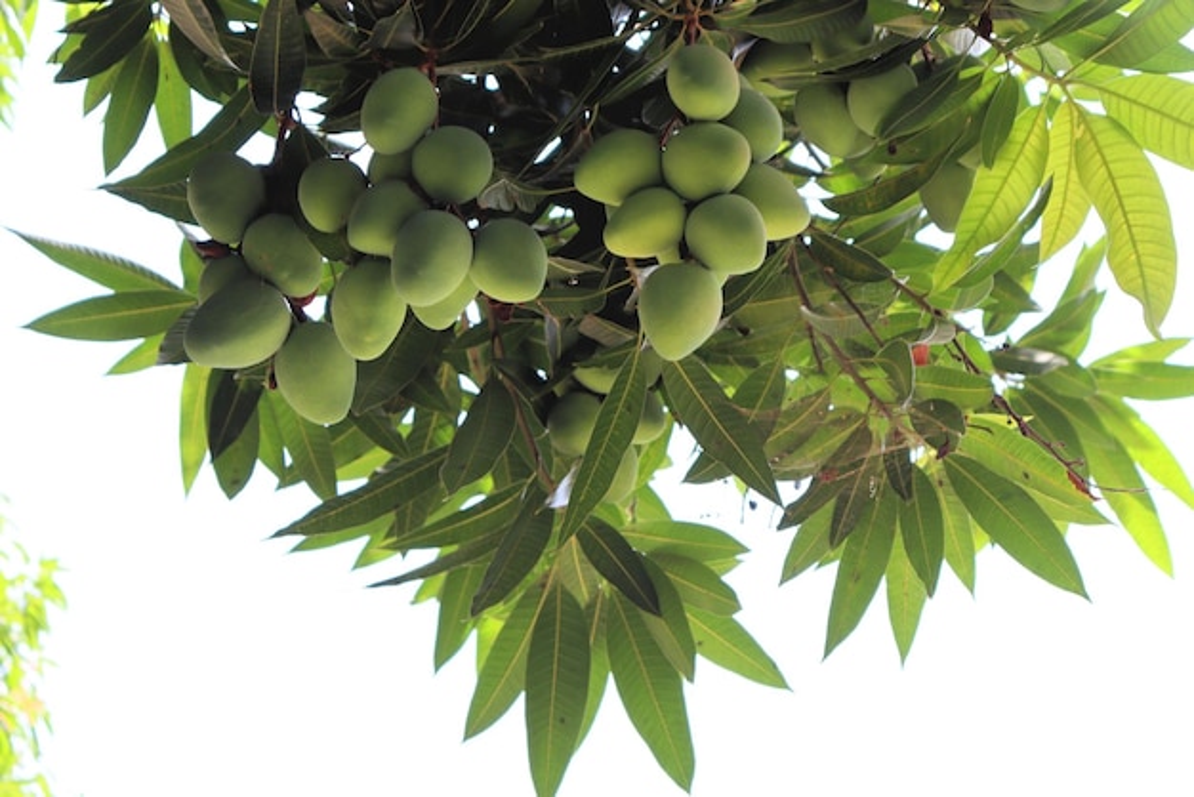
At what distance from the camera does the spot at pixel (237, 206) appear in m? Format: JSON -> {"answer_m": 1.47}
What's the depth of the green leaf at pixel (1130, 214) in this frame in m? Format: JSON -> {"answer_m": 1.57}
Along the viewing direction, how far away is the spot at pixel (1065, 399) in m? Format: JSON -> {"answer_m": 2.14}
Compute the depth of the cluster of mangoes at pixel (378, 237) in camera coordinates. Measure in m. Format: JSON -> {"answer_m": 1.42}
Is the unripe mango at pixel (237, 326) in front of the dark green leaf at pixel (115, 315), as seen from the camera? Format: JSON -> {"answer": true}
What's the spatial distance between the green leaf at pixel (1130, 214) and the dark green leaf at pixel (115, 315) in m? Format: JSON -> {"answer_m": 0.96}
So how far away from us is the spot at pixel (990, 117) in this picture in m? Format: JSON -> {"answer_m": 1.59}
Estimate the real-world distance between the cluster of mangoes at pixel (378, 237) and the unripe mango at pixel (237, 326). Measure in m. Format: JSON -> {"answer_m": 0.12}
